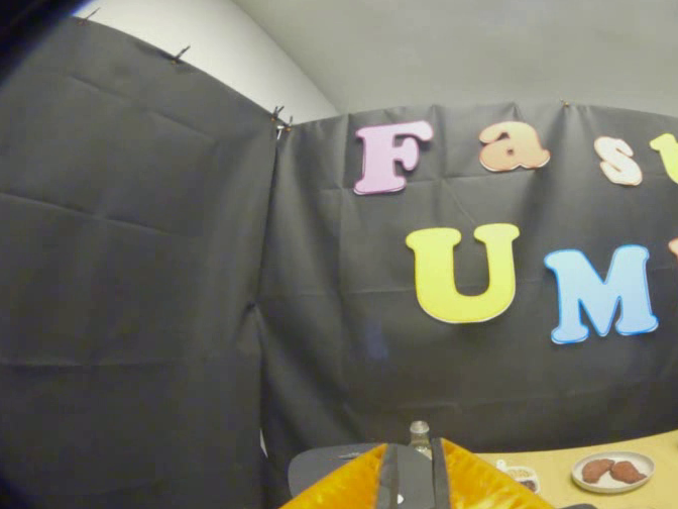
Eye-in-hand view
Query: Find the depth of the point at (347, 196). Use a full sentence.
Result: Looking through the camera, the point at (347, 196) is about 1187mm away.
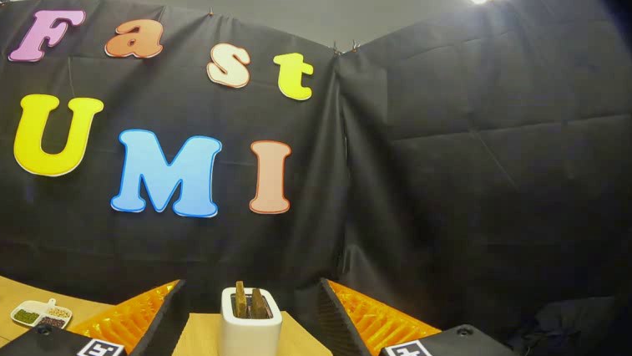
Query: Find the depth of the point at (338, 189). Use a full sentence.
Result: Looking through the camera, the point at (338, 189) is about 1183mm away.
